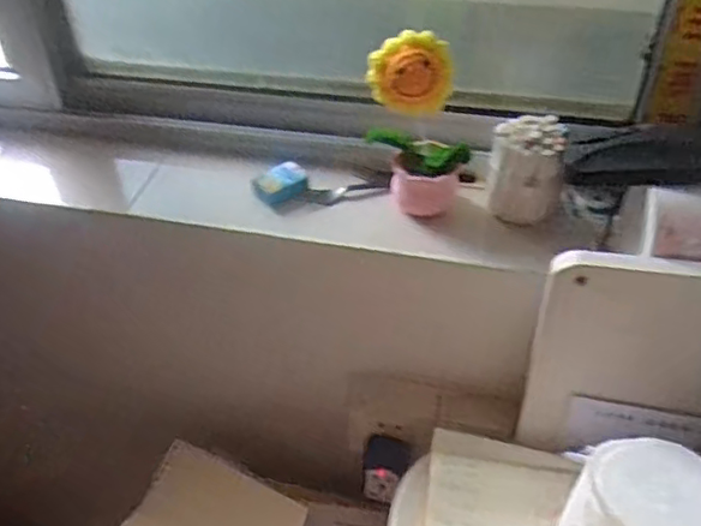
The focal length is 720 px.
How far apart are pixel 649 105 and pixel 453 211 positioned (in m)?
0.184

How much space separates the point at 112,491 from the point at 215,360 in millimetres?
193

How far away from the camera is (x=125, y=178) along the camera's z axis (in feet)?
2.693

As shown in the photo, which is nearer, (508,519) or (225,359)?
(508,519)

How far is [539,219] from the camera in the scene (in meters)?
0.607

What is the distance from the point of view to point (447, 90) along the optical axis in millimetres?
579

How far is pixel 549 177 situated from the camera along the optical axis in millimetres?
581

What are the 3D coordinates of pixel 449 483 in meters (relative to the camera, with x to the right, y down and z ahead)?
(0.082, 0.184, 0.601)

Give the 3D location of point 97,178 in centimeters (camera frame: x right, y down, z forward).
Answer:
(-28.9, -9.7, 80.8)

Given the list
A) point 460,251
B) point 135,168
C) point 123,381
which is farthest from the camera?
point 135,168

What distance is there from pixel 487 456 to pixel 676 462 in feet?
0.526

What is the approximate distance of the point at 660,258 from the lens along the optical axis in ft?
1.658

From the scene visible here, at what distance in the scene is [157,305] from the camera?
0.736m

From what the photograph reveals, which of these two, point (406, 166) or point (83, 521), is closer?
point (406, 166)

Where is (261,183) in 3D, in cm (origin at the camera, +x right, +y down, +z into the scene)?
(-8.0, -7.1, 63.6)

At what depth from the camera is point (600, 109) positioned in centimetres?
63.1

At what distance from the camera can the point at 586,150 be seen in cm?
53.2

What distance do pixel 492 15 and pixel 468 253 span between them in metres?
0.236

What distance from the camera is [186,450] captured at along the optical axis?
2.532 ft

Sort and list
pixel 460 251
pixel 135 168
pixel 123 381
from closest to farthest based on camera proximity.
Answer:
pixel 460 251 → pixel 123 381 → pixel 135 168

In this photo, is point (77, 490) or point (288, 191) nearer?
point (288, 191)

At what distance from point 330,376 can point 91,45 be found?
0.425 m

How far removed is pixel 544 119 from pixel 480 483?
30.6 cm
